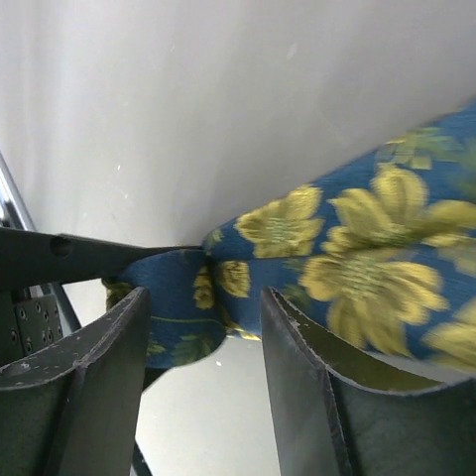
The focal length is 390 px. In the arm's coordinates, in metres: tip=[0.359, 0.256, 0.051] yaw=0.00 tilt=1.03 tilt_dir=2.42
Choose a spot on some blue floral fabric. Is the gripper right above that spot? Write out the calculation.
Blue floral fabric: pixel (401, 250)
Going straight down, the gripper lands at: (248, 280)
Offset right in the image ≈ 0.061 m
Offset up in the image ≈ 0.028 m
Image right, in the arm's axes = (cos(yaw), sin(yaw)) = (cos(0.00), sin(0.00)) = (1.000, 0.000)
Image up, in the arm's axes = (-sin(yaw), cos(yaw)) = (0.000, 1.000)
Move = offset right × image right + offset up × image up = 0.061 × (1.000, 0.000) + 0.028 × (0.000, 1.000) = (0.061, 0.028) m
New position = tip + move = (0.359, 0.256) + (0.061, 0.028) = (0.420, 0.284) m
Length of the move = √(0.061² + 0.028²) = 0.067 m
Lined up (within 0.02 m)? 0.067 ≥ 0.02, so no
